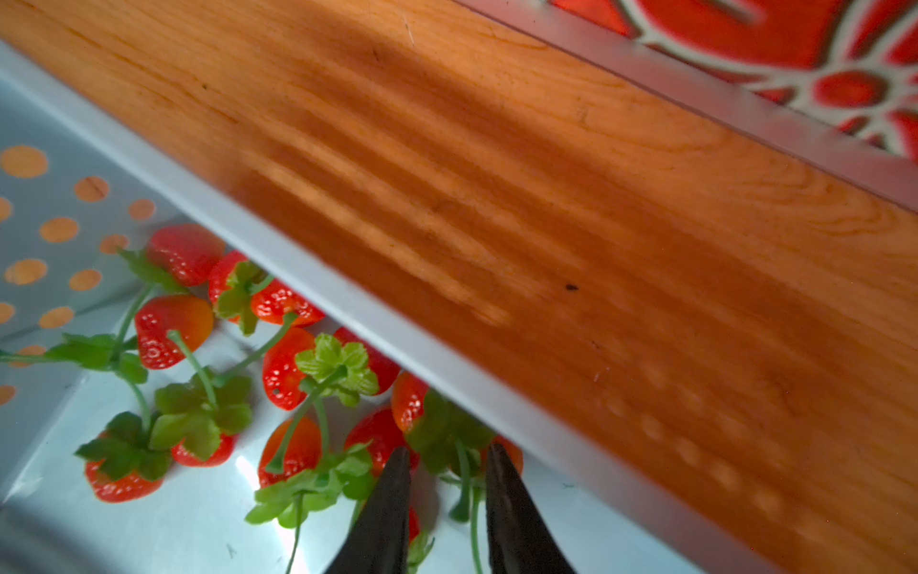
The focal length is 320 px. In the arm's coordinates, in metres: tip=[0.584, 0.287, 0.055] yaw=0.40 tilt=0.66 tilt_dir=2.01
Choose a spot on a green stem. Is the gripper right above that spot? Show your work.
Green stem: pixel (464, 477)
Going straight down, the gripper lands at: (453, 454)
Offset right in the image ~ 0.004 m
Offset up in the image ~ -0.007 m
Image right, in the arm's axes = (cos(yaw), sin(yaw)) = (cos(0.40), sin(0.40)) = (0.921, 0.389)
Image up, in the arm's axes = (-sin(yaw), cos(yaw)) = (-0.389, 0.921)
Move = offset right * image right + offset up * image up = 0.004 * (0.921, 0.389) + (-0.007) * (-0.389, 0.921) = (0.006, -0.005) m
Target = tip + move = (0.584, 0.287) + (0.006, -0.005) = (0.590, 0.282) m
Distance to move = sqrt(0.006**2 + (-0.005)**2) = 0.008 m
Lined up (within 0.02 m)? 0.008 < 0.02, so yes
